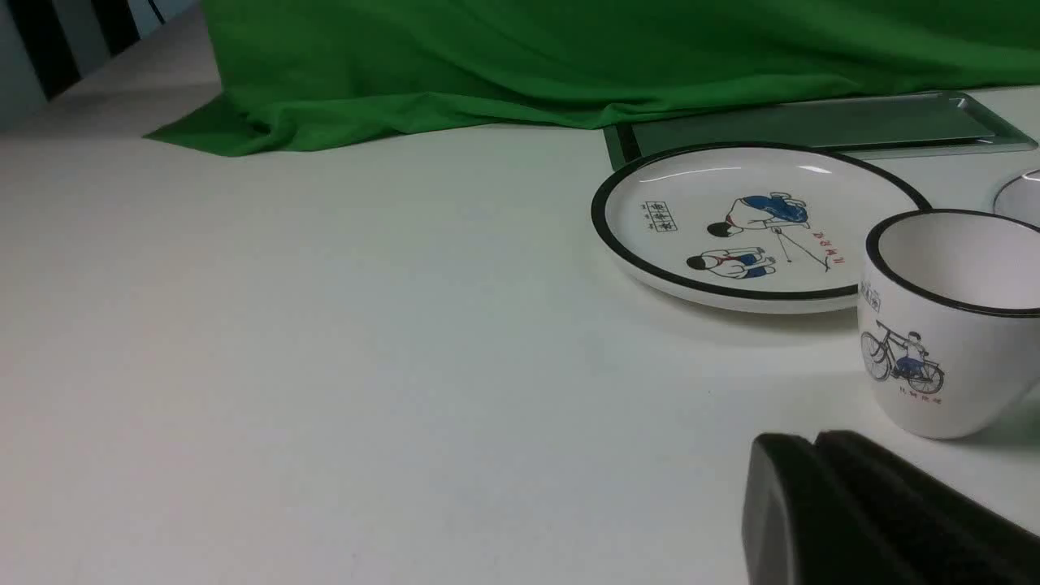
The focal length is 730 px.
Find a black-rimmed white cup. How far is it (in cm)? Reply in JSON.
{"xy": [951, 326], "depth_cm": 25.5}
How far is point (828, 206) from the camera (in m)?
0.447
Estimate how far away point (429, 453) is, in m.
0.311
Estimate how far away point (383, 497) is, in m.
0.293
